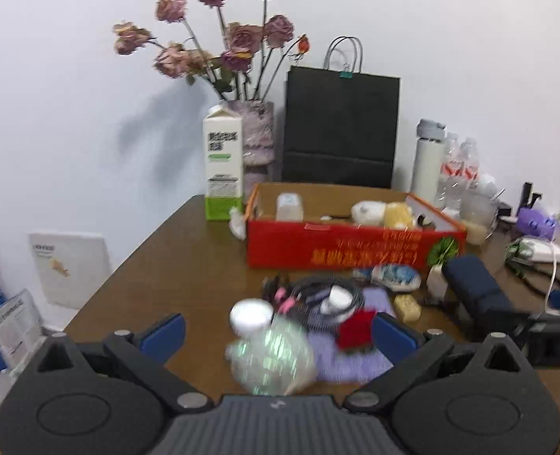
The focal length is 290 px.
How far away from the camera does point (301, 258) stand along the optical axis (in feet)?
1.258

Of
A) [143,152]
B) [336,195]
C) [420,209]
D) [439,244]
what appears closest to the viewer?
[439,244]

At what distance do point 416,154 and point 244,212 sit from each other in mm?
396

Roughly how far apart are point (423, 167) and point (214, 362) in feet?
1.855

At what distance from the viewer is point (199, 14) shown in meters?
0.604

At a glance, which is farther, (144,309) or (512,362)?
(144,309)

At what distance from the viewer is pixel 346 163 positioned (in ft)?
2.073

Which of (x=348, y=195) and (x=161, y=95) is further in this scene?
(x=161, y=95)

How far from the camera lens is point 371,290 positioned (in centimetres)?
33.9

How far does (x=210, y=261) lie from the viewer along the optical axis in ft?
1.341

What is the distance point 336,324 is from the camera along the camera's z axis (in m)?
0.275

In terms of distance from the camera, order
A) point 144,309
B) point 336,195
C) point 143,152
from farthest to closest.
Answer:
point 143,152 → point 336,195 → point 144,309

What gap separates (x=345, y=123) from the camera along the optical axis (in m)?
0.605

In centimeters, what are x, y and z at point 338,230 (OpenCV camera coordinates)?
(7.4, 0.3, 36.6)

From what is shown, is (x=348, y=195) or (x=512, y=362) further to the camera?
(x=348, y=195)

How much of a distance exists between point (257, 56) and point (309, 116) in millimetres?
221

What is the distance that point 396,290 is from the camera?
341 millimetres

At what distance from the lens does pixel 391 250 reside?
1.245 ft

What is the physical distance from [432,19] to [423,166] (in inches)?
18.16

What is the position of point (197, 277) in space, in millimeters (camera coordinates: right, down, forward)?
(-107, 65, 367)

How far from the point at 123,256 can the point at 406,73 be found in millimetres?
1010

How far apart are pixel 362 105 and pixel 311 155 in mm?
164

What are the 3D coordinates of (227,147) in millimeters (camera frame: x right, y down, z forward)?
(-96, -148, 516)
